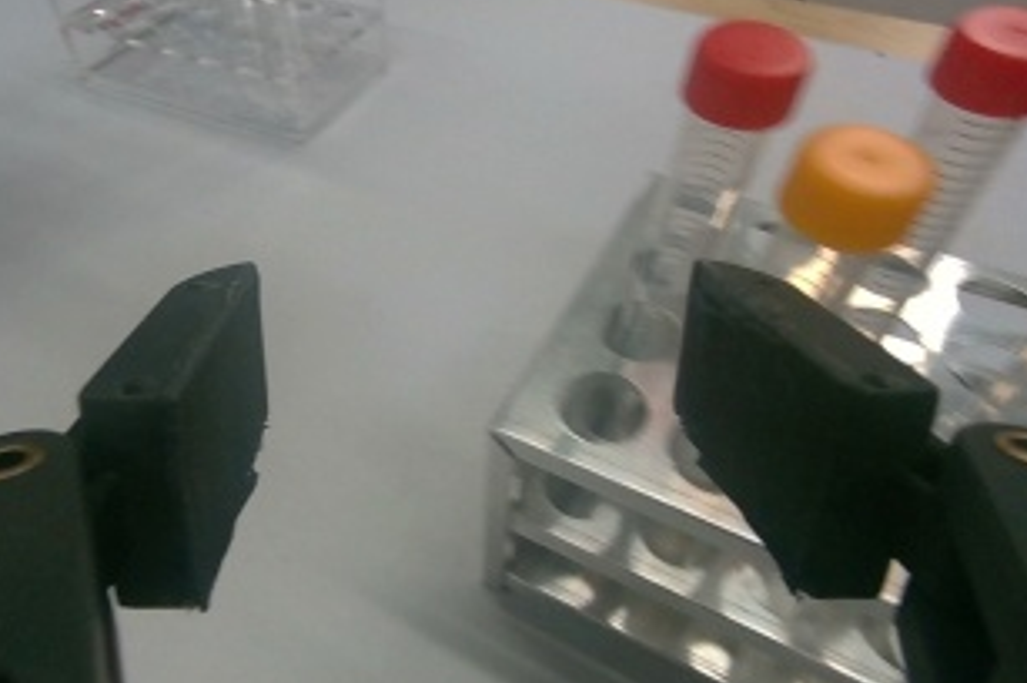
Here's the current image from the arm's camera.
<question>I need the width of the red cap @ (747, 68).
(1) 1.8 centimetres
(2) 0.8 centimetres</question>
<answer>1</answer>
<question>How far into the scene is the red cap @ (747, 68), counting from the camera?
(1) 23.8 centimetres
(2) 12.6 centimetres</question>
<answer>2</answer>
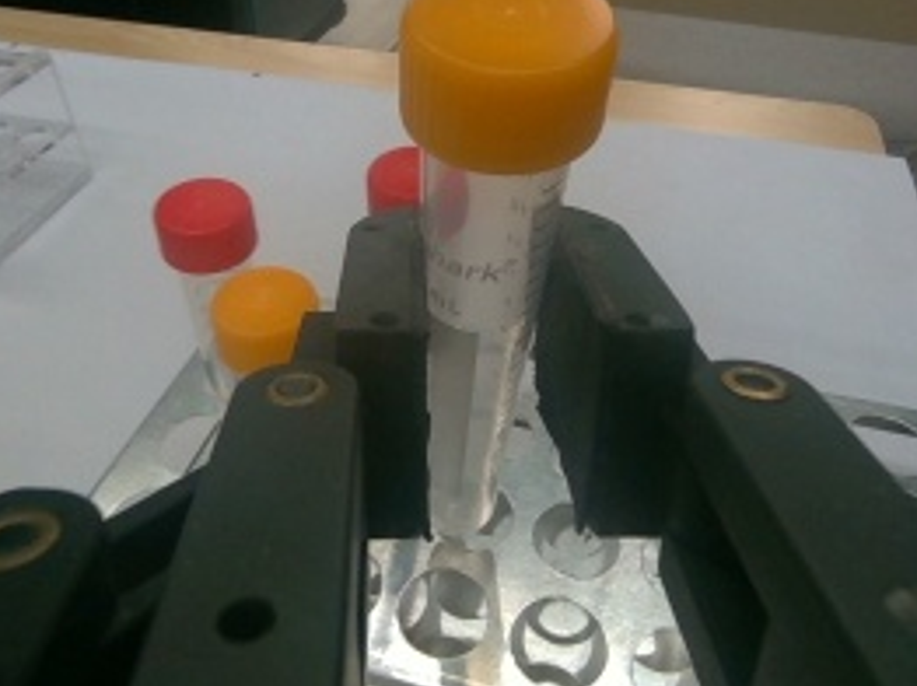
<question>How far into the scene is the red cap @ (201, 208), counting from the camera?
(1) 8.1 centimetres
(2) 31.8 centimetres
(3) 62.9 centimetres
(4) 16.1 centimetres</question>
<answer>4</answer>
